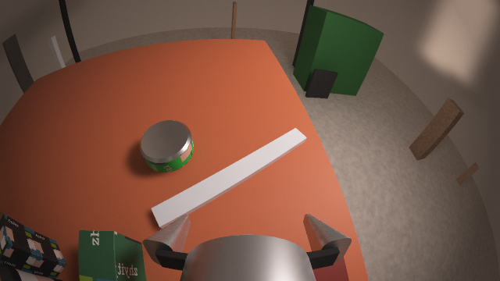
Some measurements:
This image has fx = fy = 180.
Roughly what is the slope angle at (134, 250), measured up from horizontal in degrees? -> 90
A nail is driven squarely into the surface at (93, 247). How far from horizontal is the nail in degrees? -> 90
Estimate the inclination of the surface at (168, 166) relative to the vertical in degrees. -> 0
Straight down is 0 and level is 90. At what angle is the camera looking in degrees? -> 41
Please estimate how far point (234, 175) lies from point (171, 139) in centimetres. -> 10.7
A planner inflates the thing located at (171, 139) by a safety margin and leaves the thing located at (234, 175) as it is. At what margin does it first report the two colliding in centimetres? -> 3.9
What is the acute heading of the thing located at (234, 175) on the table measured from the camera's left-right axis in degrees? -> 38
